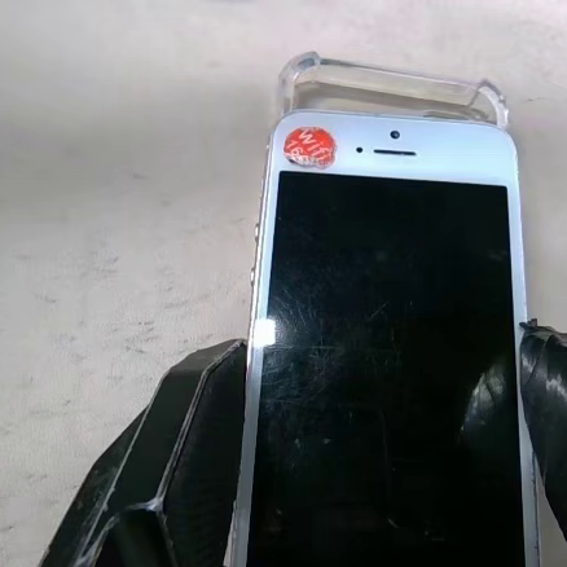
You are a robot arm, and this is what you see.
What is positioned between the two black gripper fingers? A white smartphone is positioned between the two black gripper fingers.
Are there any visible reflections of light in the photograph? Yes, a small, bright reflection is visible near the left edge of the dark screen.
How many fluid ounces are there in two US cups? There are 16 US fluid ounces in two US cups.
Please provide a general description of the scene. A white smartphone with a dark screen and a round red sticker near its top edge is seen close up between two black gripper fingers. A clear plastic piece, resembling a transparent case, extends beyond the top of the device. The background is a pale, lightly marked surface.
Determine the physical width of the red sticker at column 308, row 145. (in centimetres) 1.1cm
